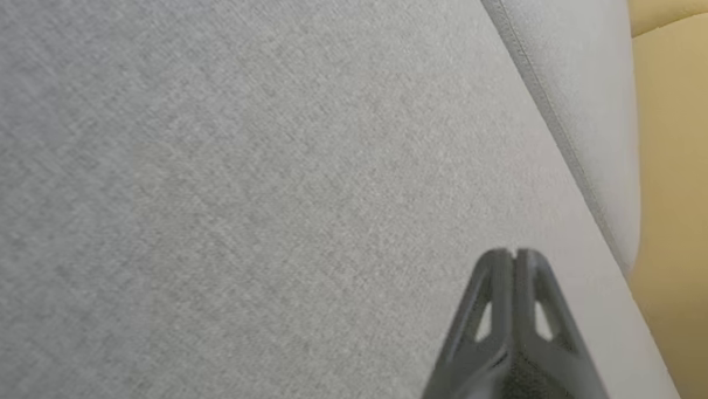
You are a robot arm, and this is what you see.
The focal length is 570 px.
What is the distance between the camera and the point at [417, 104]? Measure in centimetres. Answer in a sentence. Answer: Relative to the camera, the point at [417, 104] sits at a depth of 27.8 centimetres.
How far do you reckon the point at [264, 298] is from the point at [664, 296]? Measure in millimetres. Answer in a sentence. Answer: The segment joining the point at [264, 298] and the point at [664, 296] has a length of 780 millimetres.
